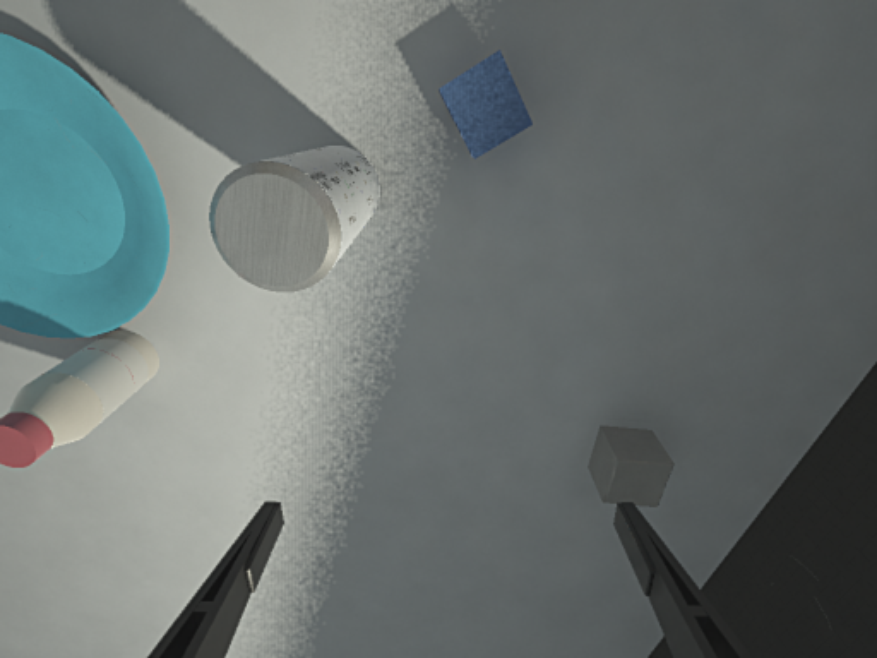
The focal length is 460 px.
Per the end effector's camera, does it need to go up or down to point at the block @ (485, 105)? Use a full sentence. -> In my own camera frame, to point at the block @ (485, 105) I have to go up.
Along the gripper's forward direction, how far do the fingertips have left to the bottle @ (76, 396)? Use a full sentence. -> Along where the gripper points, the separation between its tips and the bottle @ (76, 396) is 15.4 cm.
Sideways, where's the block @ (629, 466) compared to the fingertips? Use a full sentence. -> With respect to the gripper tips, the lateral displacement of the block @ (629, 466) is 13.7 cm right.
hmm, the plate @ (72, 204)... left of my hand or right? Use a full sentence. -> The plate @ (72, 204) lies to the gripper's left.
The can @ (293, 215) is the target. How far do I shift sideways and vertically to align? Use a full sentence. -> The end effector points straight at the can @ (293, 215) after shifting 6.0 cm left and 6.1 cm up.
